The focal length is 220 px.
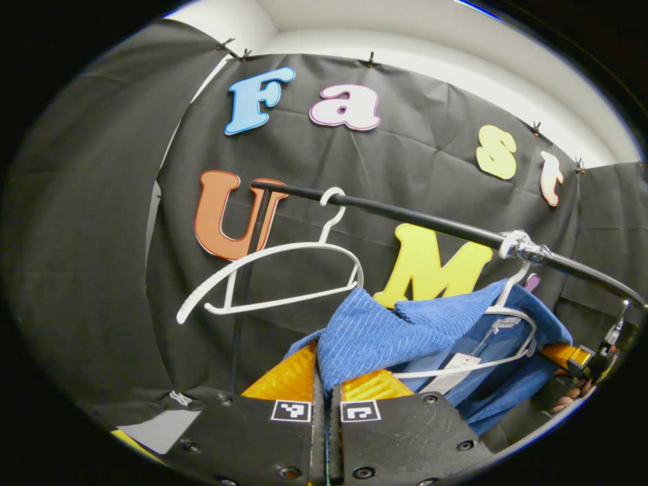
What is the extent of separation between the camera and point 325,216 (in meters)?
0.605

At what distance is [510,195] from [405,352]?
0.784m

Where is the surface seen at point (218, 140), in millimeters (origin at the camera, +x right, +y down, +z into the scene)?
(-353, -391, 599)

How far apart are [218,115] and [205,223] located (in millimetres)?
439

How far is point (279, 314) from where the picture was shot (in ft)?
2.100

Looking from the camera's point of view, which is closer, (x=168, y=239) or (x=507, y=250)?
(x=507, y=250)

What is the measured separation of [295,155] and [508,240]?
1.937ft

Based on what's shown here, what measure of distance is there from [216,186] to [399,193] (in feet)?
1.806

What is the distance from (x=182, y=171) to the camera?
0.587 m

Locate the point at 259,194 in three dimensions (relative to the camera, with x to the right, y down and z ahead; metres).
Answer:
(-0.187, -0.161, 0.609)

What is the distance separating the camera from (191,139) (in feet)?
1.878

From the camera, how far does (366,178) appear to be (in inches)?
23.26

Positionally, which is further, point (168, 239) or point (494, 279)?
point (168, 239)

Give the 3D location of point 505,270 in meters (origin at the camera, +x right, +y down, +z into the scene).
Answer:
(0.590, 0.100, 0.528)

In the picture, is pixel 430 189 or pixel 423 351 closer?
pixel 423 351

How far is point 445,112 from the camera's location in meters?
0.547

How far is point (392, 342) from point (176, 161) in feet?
2.644

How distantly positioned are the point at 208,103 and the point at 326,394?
923 millimetres

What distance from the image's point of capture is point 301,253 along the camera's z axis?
24.23 inches

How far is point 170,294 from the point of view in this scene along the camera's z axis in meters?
0.669

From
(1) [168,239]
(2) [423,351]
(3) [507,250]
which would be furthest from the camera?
(1) [168,239]

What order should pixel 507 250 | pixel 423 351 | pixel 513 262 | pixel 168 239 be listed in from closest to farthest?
pixel 423 351 → pixel 507 250 → pixel 513 262 → pixel 168 239

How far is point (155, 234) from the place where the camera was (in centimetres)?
62.2
